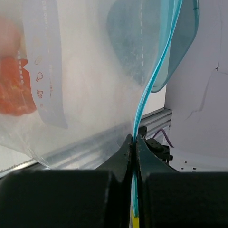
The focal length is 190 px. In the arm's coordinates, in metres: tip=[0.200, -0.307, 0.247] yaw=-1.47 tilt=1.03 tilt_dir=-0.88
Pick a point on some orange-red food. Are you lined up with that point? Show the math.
Orange-red food: pixel (8, 87)
Where the gripper would land if it went straight down: (6, 93)
Offset right in the picture ~ 0.005 m
Offset up in the picture ~ 0.010 m
Picture right, in the arm's axes = (cos(yaw), sin(yaw)) = (cos(-1.47), sin(-1.47)) = (0.101, -0.995)
Picture up, in the arm's axes = (-sin(yaw), cos(yaw)) = (0.995, 0.101)
Move = offset right * picture right + offset up * picture up = 0.005 * (0.101, -0.995) + 0.010 * (0.995, 0.101) = (0.010, -0.004) m
Target = tip + move = (0.200, -0.307) + (0.010, -0.004) = (0.210, -0.311) m
Distance to move = sqrt(0.010**2 + (-0.004)**2) = 0.011 m
Lined up (within 0.02 m)? 0.011 < 0.02, so yes
